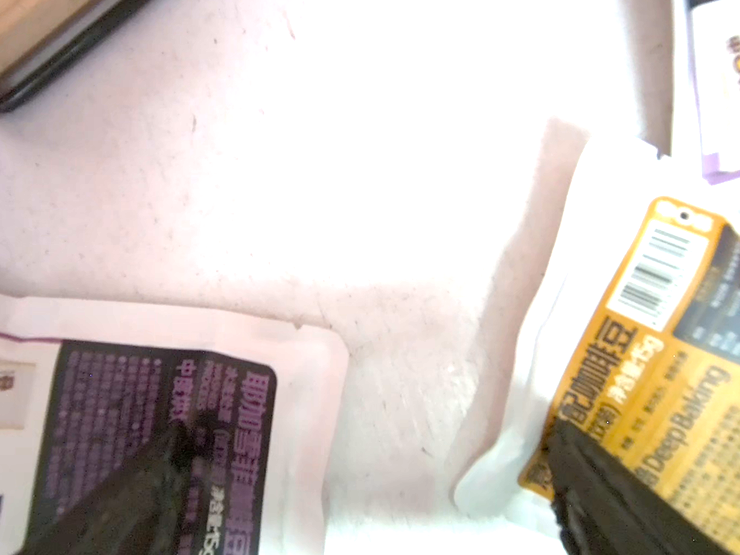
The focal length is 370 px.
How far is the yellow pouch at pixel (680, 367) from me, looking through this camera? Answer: 86 mm
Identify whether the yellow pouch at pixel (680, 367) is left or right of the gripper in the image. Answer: right
